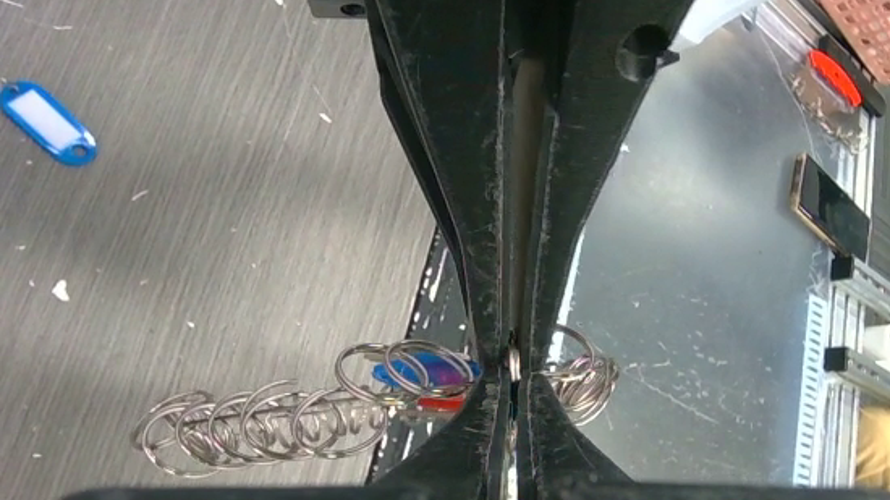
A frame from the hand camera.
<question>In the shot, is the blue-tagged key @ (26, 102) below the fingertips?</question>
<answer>No.</answer>
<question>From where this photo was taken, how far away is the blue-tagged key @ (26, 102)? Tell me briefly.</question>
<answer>It's roughly 0.323 meters from the lens.</answer>
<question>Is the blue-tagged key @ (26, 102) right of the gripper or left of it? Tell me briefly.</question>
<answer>Looks like left.</answer>
